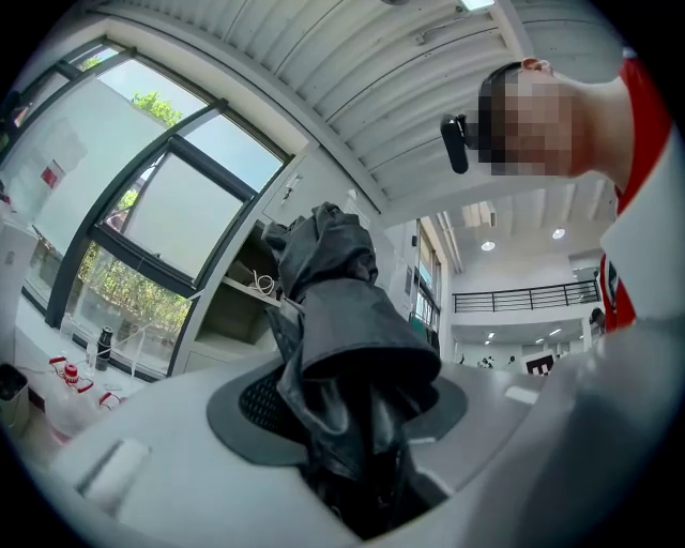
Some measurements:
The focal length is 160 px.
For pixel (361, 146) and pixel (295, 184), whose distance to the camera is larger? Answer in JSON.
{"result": "pixel (361, 146)"}

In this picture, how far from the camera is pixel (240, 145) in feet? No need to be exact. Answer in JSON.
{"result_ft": 4}

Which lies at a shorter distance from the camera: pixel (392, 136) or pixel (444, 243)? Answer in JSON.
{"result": "pixel (392, 136)"}

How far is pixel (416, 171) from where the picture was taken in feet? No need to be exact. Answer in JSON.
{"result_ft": 5}

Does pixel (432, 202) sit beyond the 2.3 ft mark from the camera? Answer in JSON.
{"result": true}

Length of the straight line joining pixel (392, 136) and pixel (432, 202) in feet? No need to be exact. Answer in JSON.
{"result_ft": 3}

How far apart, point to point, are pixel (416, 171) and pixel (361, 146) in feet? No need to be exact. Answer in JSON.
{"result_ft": 2}

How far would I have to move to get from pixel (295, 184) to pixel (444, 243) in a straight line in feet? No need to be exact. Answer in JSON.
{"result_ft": 20}

